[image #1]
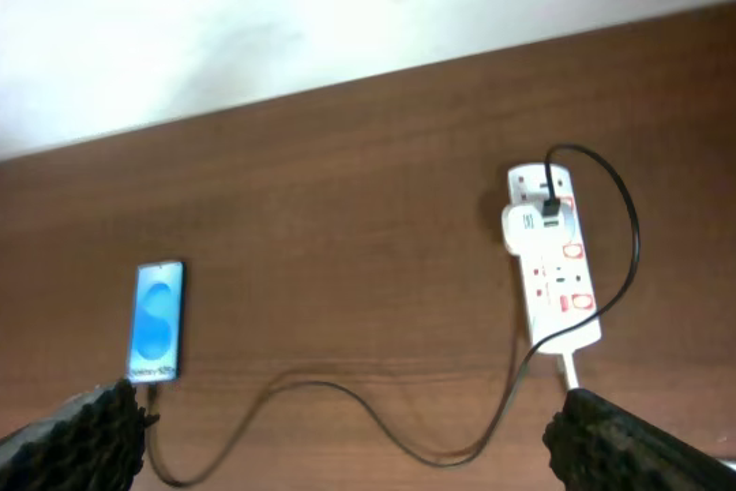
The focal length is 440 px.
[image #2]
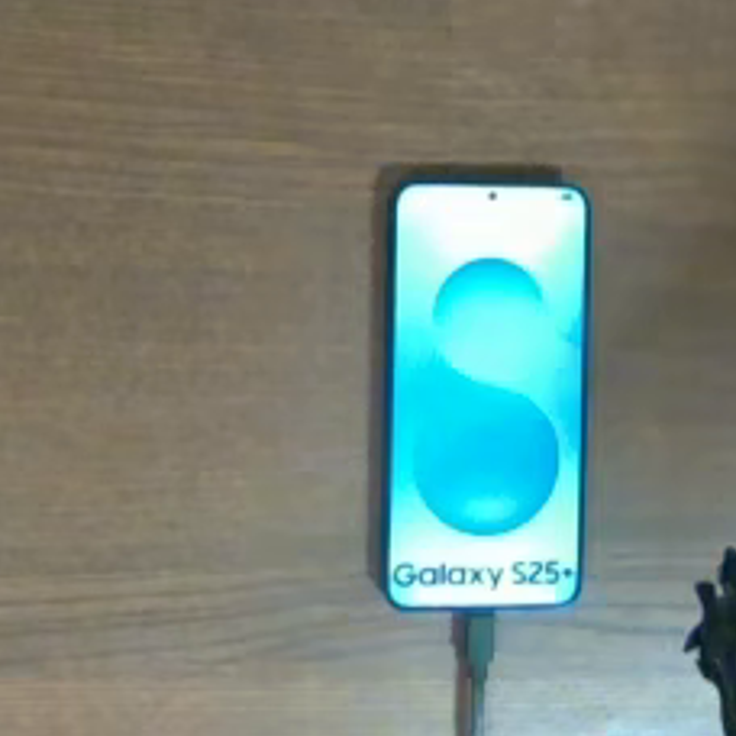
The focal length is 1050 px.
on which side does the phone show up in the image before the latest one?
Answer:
left
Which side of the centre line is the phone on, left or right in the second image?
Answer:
right
